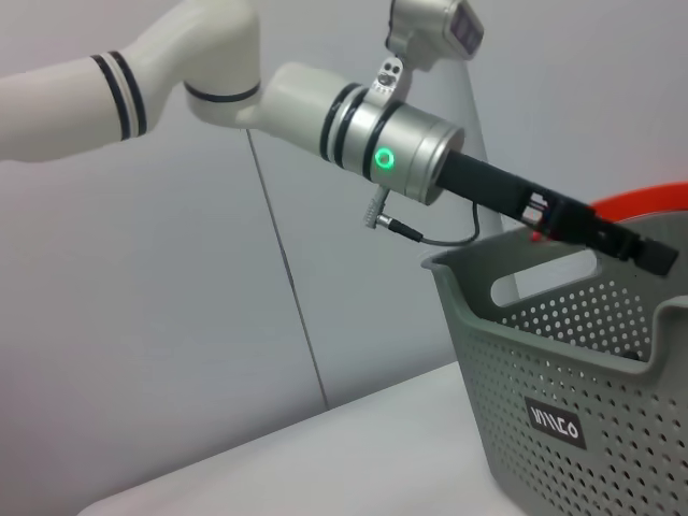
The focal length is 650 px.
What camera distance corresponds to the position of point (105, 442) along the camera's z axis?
2.545ft

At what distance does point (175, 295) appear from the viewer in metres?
0.792

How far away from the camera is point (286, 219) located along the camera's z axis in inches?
32.65

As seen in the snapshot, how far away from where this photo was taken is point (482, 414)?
522mm

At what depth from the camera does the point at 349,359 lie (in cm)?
87.0

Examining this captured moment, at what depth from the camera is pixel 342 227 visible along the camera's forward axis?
0.850m

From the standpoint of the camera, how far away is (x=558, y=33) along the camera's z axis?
688 millimetres

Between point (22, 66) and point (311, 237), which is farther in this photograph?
point (311, 237)

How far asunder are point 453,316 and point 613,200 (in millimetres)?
217

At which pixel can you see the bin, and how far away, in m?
(581, 367), 0.358 m

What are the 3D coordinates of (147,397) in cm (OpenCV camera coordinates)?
(-24.4, 16.4, 78.9)

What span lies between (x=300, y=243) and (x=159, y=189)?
18.4cm

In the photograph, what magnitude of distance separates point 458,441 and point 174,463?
0.358 m

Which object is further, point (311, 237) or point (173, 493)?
point (311, 237)

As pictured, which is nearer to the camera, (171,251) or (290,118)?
(290,118)

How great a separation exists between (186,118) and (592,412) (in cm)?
58.7

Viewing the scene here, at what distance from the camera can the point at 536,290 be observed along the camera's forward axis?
89.1cm

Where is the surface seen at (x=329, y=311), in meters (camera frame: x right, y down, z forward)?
(-0.028, 0.066, 0.856)
